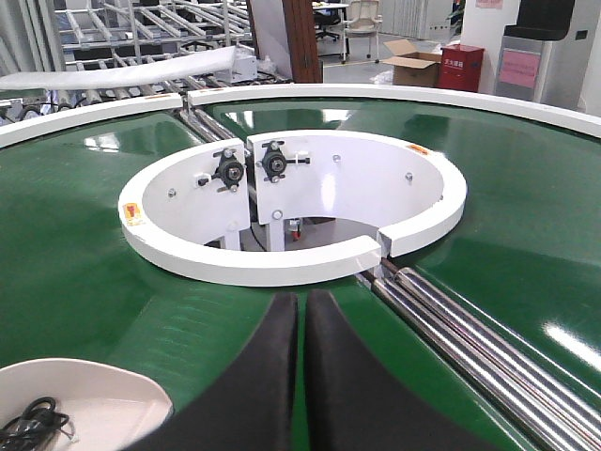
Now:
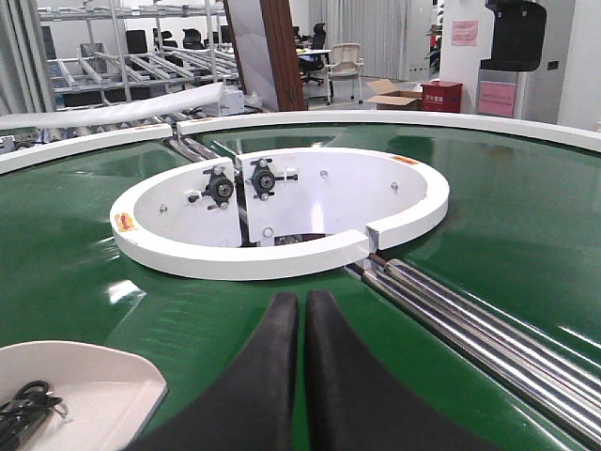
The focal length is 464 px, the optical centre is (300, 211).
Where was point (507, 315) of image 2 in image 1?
[520, 339]
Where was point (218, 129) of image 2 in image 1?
[229, 100]
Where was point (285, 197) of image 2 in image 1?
[296, 180]
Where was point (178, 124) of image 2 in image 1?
[189, 94]
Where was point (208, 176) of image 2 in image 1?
[218, 158]
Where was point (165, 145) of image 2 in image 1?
[175, 116]
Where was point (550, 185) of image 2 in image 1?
[571, 185]
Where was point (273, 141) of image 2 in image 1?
[285, 114]
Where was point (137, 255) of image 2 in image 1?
[144, 252]
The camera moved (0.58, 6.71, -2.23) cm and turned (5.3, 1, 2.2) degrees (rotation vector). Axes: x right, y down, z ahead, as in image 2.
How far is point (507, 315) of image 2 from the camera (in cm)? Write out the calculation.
Same point in image 1: (520, 339)
Lens distortion: small
Without the rotation = (520, 339) rotated by (-5.3, -1, -2.2) degrees = (522, 377)
Parallax in y = 377 - 315 = 62 px
Pixels from centre = 377 - 211 = 166 px
Depth = (focal length × move down - pixels from centre × move ahead) / parallax = (464 × 6.71 - 166 × (-2.23)) / 62 = (3113.44 - (-370.18)) / 62 = 3483.62 / 62 = 56.2 cm
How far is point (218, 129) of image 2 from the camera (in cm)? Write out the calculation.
Same point in image 1: (229, 100)
Lens distortion: small
Without the rotation = (229, 100) rotated by (-5.3, -1, -2.2) degrees = (219, 147)
Parallax in y = 147 - 129 = 18 px
Pixels from centre = 147 - 211 = -64 px
Depth = (focal length × move down - pixels from centre × move ahead) / parallax = (464 × 6.71 - (-64) × (-2.23)) / 18 = (3113.44 - 142.72) / 18 = 2970.72 / 18 = 165.0 cm
